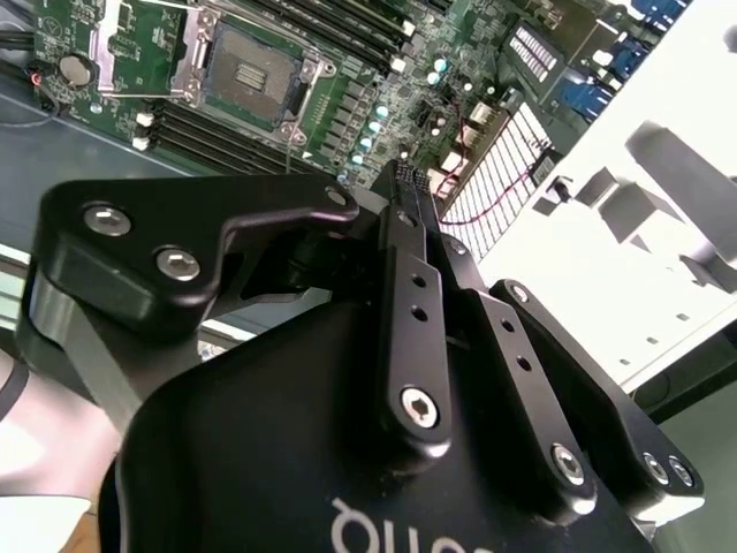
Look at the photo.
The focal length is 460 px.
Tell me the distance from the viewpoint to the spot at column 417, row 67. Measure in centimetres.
30.4
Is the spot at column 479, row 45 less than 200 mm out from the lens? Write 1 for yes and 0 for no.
0
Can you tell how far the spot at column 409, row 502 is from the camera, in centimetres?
6.5
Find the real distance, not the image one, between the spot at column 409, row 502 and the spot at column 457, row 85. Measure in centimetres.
29.7
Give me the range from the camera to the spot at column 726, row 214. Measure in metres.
0.260
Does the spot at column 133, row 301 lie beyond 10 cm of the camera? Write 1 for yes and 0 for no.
0
